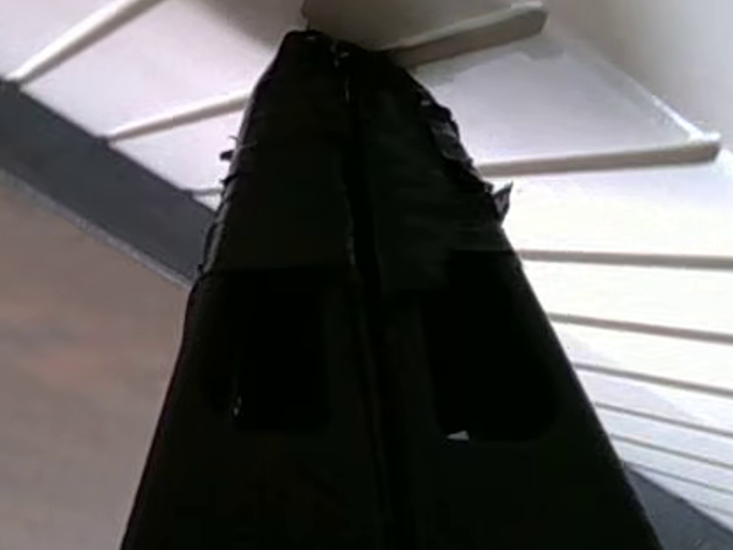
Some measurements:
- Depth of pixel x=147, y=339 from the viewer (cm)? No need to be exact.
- The depth is 51 cm.
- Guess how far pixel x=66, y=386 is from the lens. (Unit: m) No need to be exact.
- I'd say 0.49 m.
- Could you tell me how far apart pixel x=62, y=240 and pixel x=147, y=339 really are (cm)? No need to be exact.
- It comes to 6 cm.
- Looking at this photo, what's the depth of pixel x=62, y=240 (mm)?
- The depth is 483 mm.
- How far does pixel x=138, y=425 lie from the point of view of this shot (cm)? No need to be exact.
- It's 51 cm away.
